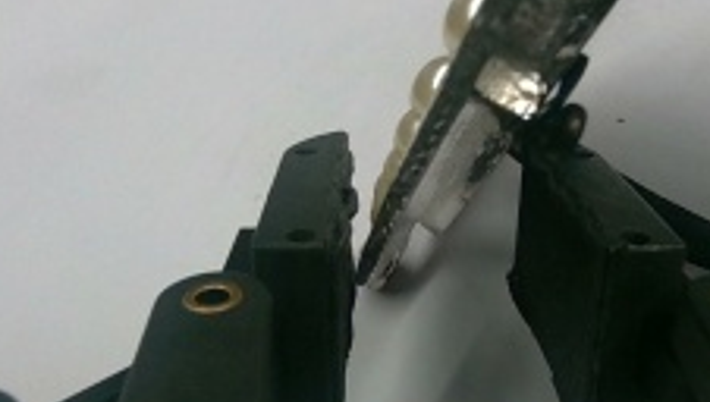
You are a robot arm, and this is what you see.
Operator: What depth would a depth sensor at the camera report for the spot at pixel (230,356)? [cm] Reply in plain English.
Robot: I'd estimate 6.8 centimetres.
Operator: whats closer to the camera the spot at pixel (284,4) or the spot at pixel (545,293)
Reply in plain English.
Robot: the spot at pixel (545,293)
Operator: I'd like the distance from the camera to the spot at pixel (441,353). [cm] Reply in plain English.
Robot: I'd say 13.7 centimetres.
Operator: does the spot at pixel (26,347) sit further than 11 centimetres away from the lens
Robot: Yes
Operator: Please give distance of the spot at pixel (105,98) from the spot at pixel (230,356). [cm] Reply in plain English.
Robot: About 15.7 centimetres apart.
